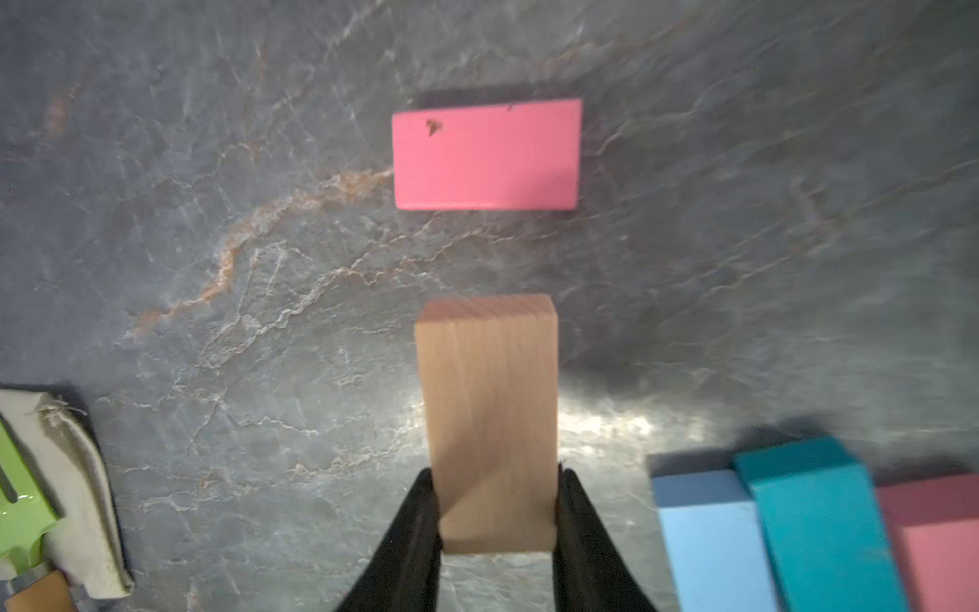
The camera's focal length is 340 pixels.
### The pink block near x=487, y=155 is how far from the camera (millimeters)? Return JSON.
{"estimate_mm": 107}

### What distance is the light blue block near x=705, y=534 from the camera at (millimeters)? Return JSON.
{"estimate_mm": 114}

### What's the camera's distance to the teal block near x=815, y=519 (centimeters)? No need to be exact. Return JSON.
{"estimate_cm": 11}

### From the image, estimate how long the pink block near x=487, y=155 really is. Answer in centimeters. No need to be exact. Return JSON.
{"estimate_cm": 6}

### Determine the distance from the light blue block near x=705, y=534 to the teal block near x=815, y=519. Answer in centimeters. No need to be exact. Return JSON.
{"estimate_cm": 3}

